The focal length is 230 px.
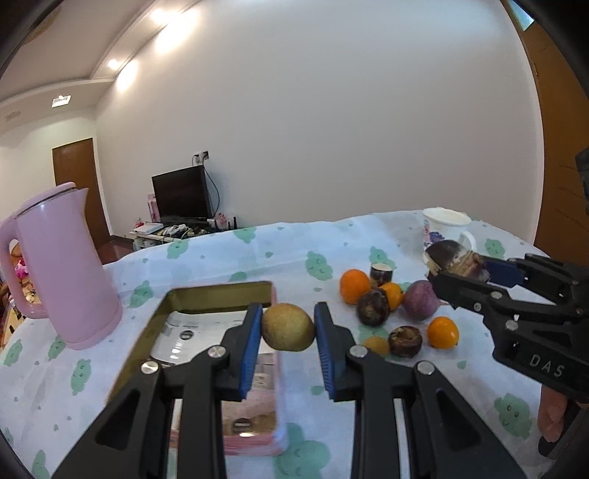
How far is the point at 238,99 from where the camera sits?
1345mm

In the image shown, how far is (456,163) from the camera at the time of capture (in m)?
0.940

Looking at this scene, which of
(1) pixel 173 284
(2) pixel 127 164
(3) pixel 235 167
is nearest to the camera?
(1) pixel 173 284

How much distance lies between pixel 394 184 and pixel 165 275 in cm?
124.2

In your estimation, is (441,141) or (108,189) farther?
(108,189)

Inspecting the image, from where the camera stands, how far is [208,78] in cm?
134.8

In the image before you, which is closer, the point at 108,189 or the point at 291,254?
the point at 291,254

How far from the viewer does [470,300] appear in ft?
0.311

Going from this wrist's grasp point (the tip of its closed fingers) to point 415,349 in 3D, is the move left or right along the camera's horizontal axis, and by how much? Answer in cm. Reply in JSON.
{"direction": "right", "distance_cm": 13.0}

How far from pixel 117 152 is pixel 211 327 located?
345.4cm

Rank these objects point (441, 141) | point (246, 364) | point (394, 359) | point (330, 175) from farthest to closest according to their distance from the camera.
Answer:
point (330, 175) > point (441, 141) > point (394, 359) > point (246, 364)

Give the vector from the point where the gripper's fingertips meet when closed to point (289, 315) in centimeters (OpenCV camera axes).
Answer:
(0.1, -0.4, -2.4)

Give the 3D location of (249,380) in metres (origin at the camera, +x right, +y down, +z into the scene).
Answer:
(-0.015, 0.048, 0.073)

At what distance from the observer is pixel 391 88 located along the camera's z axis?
933 millimetres

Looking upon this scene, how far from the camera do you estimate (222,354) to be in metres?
0.075

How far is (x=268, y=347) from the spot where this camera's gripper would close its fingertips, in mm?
124

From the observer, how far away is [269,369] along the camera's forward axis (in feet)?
0.677

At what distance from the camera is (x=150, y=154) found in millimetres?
1971

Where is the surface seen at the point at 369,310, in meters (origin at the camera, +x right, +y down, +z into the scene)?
(0.094, 0.068, 0.245)

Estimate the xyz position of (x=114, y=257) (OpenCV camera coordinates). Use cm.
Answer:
(-258.2, 7.2, 261.0)

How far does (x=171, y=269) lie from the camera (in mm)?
362

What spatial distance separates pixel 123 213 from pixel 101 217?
978 millimetres

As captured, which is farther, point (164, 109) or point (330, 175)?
point (164, 109)

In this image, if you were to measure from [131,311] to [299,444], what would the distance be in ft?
1.044

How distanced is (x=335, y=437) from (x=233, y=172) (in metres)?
1.716

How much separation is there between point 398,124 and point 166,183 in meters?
1.913

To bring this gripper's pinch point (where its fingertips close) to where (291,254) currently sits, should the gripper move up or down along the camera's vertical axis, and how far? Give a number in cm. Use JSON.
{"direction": "up", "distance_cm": 3.1}
